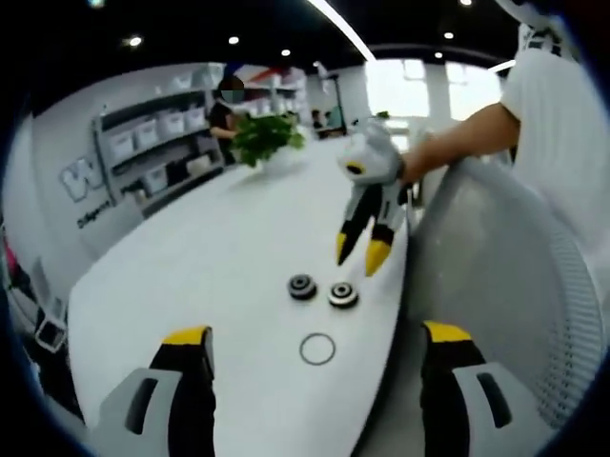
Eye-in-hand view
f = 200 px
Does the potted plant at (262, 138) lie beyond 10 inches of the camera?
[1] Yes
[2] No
1
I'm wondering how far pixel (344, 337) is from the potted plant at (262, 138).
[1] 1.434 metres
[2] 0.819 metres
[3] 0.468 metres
2
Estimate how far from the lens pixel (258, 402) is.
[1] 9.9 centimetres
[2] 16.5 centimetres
2
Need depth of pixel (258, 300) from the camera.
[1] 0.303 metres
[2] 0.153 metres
1
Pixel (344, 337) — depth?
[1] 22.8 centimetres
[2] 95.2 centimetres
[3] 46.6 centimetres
1
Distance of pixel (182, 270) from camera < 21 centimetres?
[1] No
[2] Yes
1
